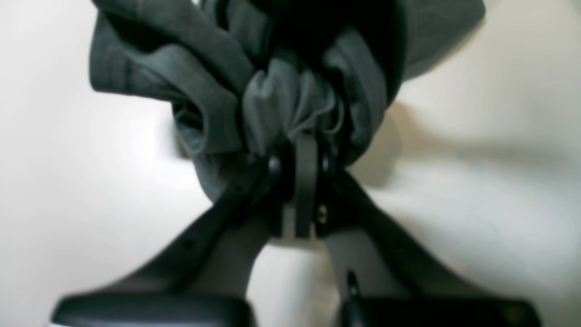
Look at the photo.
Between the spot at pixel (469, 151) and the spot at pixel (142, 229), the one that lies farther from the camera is the spot at pixel (469, 151).
